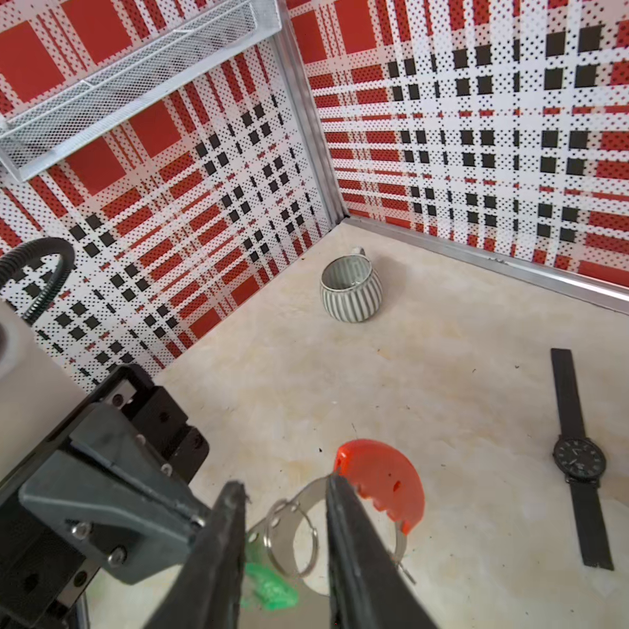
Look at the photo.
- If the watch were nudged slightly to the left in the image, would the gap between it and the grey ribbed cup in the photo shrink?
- yes
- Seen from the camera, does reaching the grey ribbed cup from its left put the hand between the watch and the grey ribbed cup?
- no
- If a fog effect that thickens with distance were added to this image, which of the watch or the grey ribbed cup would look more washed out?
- the grey ribbed cup
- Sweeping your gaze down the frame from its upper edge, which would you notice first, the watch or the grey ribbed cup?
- the grey ribbed cup
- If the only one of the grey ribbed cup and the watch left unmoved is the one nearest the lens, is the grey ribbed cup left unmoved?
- no
